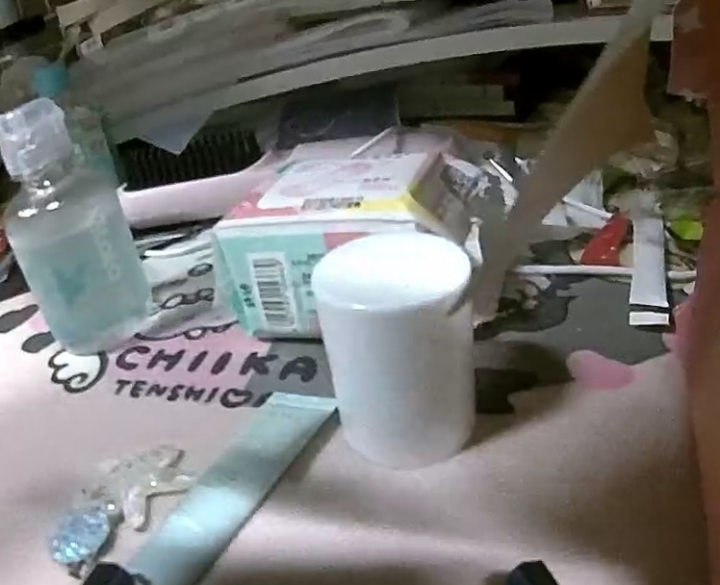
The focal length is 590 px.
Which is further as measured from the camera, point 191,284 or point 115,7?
point 115,7

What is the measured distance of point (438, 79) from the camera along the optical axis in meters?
0.39

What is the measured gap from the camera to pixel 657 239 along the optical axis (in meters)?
0.24

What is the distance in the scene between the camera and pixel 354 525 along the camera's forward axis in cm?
14.1

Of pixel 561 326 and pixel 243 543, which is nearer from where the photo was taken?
pixel 243 543

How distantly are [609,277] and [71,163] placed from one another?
8.48 inches

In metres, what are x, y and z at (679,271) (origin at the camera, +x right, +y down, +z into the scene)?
(0.130, -0.014, 0.217)

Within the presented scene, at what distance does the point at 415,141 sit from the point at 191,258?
129mm

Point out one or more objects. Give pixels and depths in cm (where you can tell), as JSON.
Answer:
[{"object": "white cylinder jar", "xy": [394, 348], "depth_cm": 13.6}, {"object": "barcoded box", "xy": [313, 241]}, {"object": "pink mat", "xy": [420, 531], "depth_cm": 13.7}, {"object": "pale blue tube", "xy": [226, 500], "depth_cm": 14.5}, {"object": "clear bottle", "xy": [72, 252]}, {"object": "small glittery trinket", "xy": [119, 500], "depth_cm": 15.3}]

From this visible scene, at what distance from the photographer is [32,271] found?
208 mm

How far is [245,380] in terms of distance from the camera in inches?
7.83

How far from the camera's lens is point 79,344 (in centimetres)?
22.5

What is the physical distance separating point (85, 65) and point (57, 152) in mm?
273

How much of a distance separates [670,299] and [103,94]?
37.9 cm

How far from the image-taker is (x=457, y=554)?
0.425 feet

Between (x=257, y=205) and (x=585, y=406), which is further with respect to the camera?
(x=257, y=205)

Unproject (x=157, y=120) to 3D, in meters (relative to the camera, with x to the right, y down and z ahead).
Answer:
(-0.120, -0.109, 0.337)

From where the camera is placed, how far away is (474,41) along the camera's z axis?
28.2 cm
